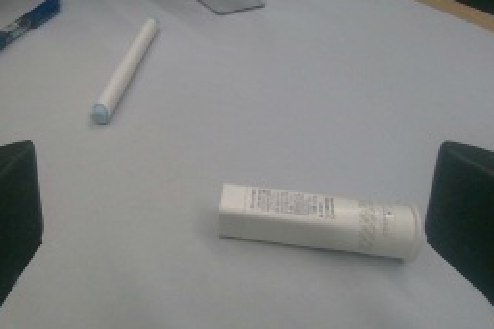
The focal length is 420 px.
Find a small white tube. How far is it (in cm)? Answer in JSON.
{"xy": [320, 220], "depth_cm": 18.6}
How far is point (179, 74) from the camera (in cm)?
32.3
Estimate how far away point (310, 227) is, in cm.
18.7
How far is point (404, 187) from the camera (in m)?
0.233
